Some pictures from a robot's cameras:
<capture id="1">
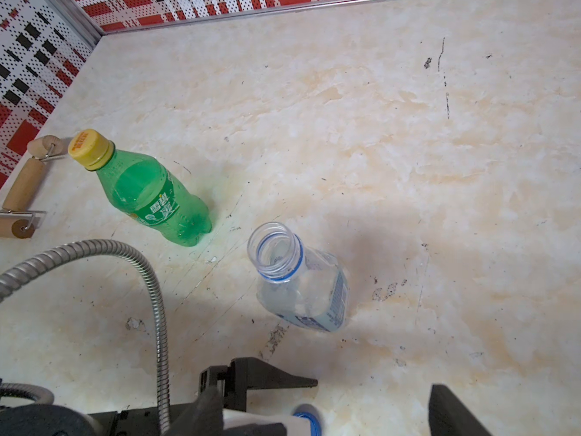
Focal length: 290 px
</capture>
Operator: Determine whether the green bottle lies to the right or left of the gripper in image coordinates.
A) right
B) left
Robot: B
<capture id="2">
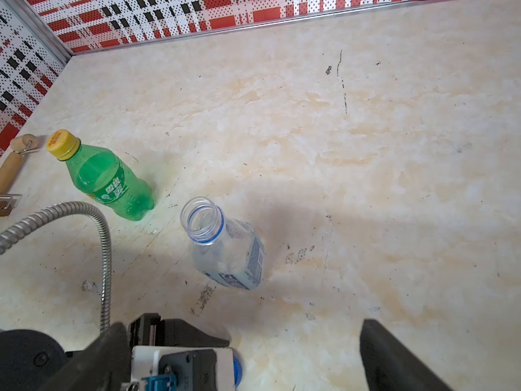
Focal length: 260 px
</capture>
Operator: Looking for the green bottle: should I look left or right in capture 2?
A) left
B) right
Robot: A
